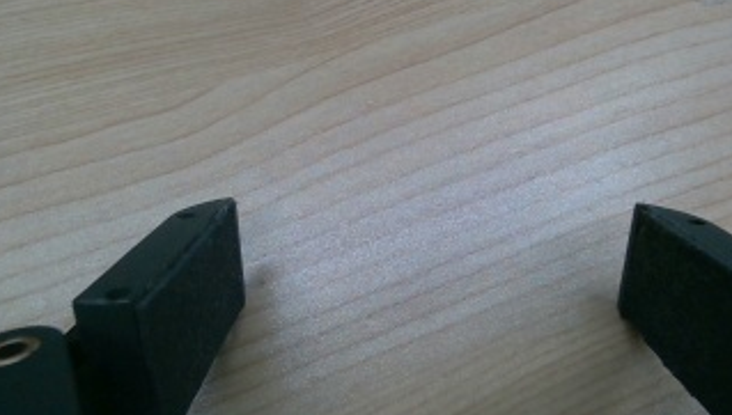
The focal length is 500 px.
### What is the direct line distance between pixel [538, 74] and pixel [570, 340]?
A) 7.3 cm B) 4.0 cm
A)

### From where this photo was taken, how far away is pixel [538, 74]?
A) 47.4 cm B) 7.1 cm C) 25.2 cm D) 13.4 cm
D)

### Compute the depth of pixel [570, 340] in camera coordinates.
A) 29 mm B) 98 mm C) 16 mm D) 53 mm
B)

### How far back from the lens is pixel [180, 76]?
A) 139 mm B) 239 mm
A)

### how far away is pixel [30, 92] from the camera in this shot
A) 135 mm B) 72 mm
A)

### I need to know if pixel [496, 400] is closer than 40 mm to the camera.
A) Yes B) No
B)

